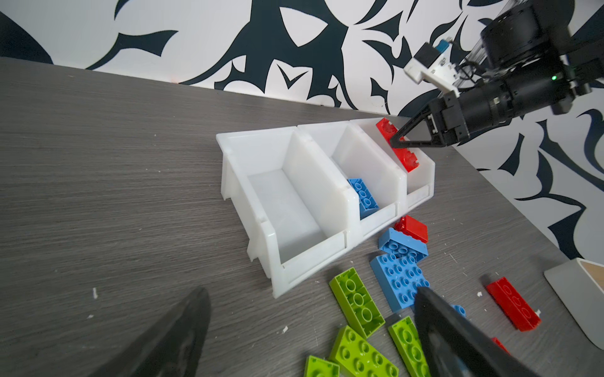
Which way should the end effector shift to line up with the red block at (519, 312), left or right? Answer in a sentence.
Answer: To reach the red block at (519, 312), the hand has to go right.
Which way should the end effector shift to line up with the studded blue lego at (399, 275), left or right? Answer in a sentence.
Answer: To reach the studded blue lego at (399, 275), the hand has to go right.
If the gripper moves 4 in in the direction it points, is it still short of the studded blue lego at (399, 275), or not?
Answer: Yes.
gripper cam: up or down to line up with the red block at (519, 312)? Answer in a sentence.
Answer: For the jaws to point directly at the red block at (519, 312), the camera frame direction is down.
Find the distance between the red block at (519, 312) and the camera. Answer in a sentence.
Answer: From the lens, the red block at (519, 312) is about 12.3 in away.
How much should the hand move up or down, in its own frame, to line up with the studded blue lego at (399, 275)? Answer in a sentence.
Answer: The up/down offset of the studded blue lego at (399, 275) from the tool axis, in the gripper's frame, is 6.0 in down.
